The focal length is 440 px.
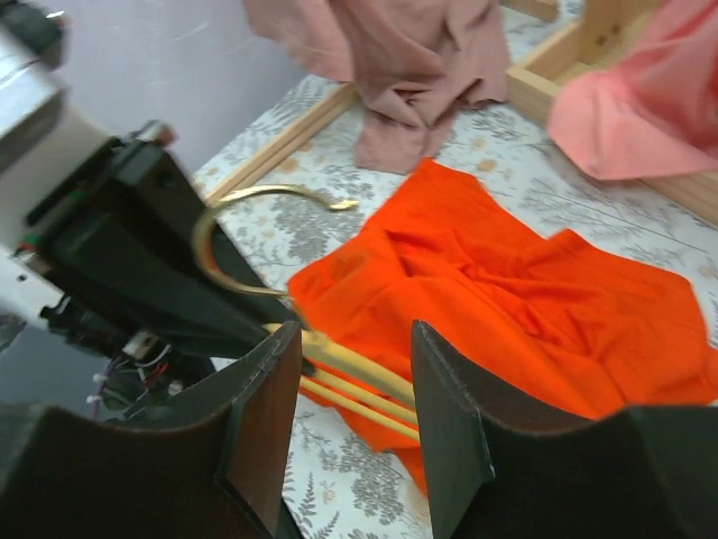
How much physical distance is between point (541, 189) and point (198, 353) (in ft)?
1.245

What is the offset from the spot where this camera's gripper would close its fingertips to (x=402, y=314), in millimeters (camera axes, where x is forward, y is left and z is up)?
(234, -38, -16)

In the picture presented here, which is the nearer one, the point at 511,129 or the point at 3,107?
the point at 3,107

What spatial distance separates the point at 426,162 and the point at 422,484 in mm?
344

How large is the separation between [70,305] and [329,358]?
0.366 m

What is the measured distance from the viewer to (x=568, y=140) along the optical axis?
16.56 inches

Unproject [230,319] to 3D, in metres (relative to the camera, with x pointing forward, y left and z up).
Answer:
(0.198, 0.058, -0.020)

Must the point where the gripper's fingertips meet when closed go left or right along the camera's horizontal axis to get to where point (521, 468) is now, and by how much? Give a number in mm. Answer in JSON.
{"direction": "right", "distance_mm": 20}

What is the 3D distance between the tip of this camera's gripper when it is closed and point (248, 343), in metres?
0.074

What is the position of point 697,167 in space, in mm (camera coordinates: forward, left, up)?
(347, -269, 85)

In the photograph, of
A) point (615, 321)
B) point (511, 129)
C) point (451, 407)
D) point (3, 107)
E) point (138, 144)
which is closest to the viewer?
point (451, 407)

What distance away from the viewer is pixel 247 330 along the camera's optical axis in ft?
0.660

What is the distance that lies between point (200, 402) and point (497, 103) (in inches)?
21.85

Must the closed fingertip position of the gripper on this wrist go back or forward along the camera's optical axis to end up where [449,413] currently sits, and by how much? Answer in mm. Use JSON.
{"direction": "back", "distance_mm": 64}

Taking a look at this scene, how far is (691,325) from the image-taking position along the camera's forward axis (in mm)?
328

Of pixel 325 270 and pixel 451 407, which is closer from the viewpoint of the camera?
pixel 451 407

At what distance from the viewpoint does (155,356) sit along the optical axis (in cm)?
52.9

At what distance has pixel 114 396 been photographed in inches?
21.44

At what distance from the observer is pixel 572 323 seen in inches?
14.39

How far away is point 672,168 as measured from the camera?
1.173 feet

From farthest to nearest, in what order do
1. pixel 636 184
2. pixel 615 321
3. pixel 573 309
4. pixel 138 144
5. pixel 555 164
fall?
pixel 555 164 → pixel 636 184 → pixel 573 309 → pixel 615 321 → pixel 138 144

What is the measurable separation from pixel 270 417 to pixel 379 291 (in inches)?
12.11

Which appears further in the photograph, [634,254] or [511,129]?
[511,129]

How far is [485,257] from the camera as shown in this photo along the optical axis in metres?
0.425

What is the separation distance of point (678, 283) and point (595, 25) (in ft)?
0.991

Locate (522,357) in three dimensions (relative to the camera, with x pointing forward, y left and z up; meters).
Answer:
(0.313, -0.116, -0.059)

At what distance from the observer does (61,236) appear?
160 mm
